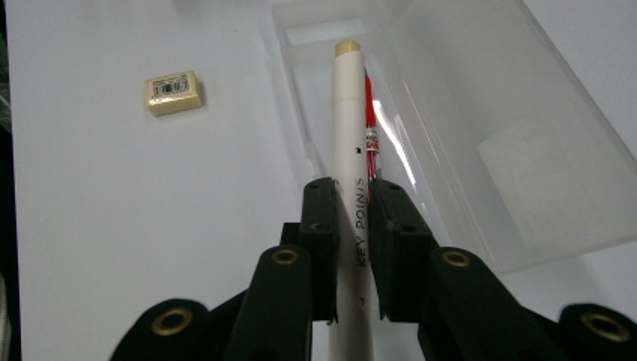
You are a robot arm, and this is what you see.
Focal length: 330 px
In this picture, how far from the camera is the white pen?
81 mm.
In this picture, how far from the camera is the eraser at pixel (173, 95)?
209 mm.
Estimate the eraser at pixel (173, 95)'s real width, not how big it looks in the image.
24 mm.
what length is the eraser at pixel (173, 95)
35 mm.
